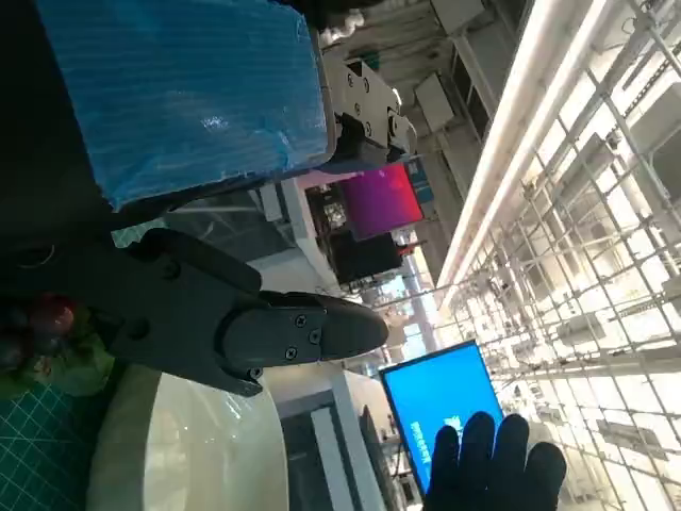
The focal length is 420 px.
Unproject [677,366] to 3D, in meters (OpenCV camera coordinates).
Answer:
(2.637, 0.847, 3.222)

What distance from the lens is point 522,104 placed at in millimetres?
3597

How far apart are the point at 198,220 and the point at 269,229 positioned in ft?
1.05

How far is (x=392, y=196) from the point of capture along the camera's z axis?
2621 mm

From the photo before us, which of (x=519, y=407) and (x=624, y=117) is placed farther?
(x=519, y=407)

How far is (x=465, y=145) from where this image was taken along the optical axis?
5.20 metres

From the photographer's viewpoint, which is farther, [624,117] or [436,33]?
[436,33]

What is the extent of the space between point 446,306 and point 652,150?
322.0 cm

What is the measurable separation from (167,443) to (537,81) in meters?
3.84

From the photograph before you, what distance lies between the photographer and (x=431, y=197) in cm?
533.6

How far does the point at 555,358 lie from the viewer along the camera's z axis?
4.93 m

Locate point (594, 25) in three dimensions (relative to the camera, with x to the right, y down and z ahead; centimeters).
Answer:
(162.6, -148.5, 263.1)

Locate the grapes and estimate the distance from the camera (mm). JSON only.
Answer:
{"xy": [36, 327], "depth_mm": 195}

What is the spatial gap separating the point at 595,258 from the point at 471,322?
6.394ft

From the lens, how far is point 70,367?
0.22m

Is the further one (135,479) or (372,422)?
(372,422)

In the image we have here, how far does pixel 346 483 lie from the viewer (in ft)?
4.43

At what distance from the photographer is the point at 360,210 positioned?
2617mm
